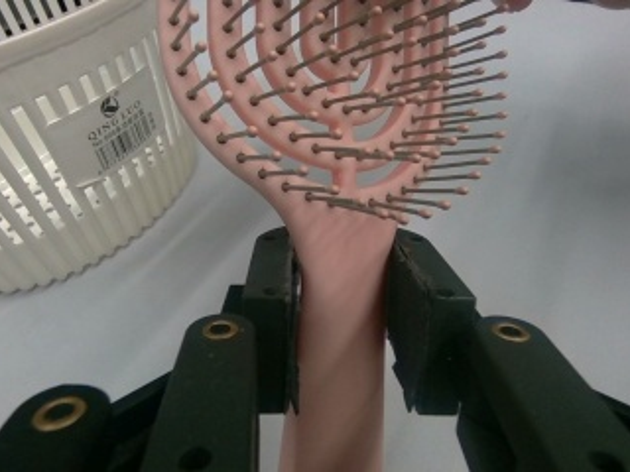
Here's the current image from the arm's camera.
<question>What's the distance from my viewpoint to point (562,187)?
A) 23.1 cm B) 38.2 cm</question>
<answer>A) 23.1 cm</answer>
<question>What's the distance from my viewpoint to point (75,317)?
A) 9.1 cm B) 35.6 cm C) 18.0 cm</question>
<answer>C) 18.0 cm</answer>
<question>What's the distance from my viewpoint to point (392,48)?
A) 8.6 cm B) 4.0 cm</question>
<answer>A) 8.6 cm</answer>
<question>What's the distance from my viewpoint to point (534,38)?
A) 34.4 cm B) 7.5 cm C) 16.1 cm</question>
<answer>A) 34.4 cm</answer>
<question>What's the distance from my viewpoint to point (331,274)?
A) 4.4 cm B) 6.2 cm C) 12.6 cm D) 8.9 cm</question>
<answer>D) 8.9 cm</answer>
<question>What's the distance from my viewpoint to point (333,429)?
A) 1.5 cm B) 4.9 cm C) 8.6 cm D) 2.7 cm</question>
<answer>C) 8.6 cm</answer>
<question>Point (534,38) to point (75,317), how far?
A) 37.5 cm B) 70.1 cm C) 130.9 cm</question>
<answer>A) 37.5 cm</answer>
